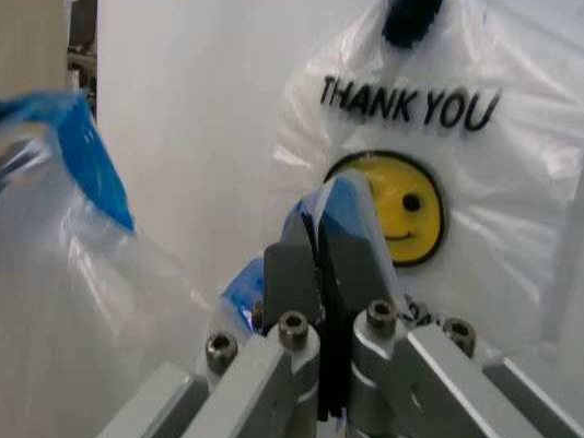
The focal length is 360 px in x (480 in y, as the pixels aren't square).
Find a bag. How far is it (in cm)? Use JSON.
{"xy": [469, 123], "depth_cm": 30.6}
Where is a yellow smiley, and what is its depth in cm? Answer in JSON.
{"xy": [406, 194], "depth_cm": 35.3}
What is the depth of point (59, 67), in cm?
180.4
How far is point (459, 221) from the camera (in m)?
0.314
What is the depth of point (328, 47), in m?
0.407
